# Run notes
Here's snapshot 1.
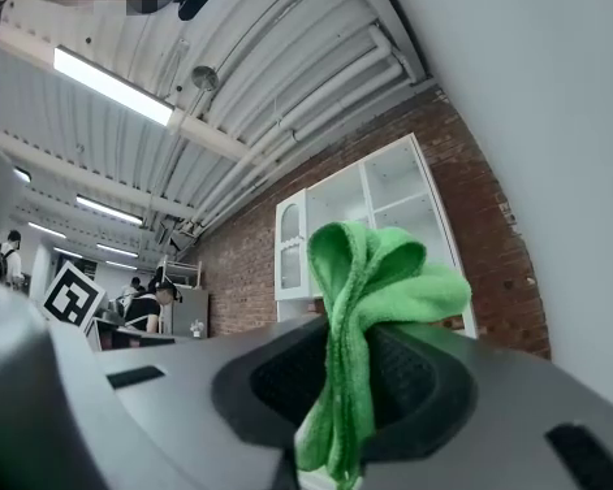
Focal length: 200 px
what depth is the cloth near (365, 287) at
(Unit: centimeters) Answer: 9.6
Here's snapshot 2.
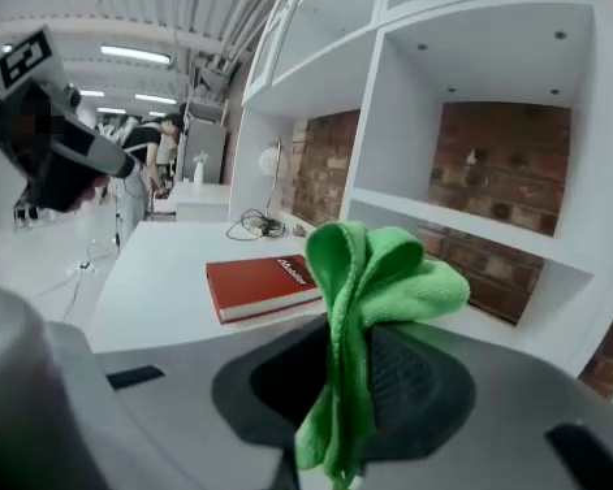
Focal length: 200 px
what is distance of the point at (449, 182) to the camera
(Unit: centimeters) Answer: 37.2
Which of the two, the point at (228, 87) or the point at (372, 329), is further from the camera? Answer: point at (228, 87)
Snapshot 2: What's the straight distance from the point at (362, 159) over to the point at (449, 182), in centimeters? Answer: 30.6
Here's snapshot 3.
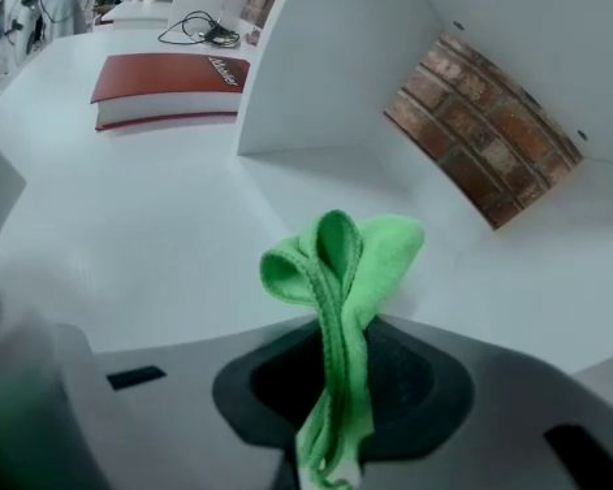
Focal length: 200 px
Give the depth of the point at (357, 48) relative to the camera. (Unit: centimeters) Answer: 13.4
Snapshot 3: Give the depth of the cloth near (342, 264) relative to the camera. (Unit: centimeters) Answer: 10.3
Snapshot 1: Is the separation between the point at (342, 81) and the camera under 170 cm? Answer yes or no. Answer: yes
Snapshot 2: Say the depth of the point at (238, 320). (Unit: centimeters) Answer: 34.8
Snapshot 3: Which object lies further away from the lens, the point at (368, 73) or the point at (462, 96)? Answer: point at (462, 96)
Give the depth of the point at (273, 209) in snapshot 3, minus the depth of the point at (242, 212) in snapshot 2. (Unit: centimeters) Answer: -70.9
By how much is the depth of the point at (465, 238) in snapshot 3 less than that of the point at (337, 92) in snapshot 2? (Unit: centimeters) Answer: 19.9
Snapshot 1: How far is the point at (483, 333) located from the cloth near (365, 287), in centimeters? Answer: 99.9
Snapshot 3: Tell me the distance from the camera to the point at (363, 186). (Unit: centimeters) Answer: 23.9
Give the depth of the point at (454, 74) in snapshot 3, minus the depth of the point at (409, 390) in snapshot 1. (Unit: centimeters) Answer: 12.7
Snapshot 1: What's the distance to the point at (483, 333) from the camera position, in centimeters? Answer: 63.8
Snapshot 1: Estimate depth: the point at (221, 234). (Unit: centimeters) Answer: 321.0
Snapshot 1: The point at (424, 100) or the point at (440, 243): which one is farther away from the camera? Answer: point at (424, 100)
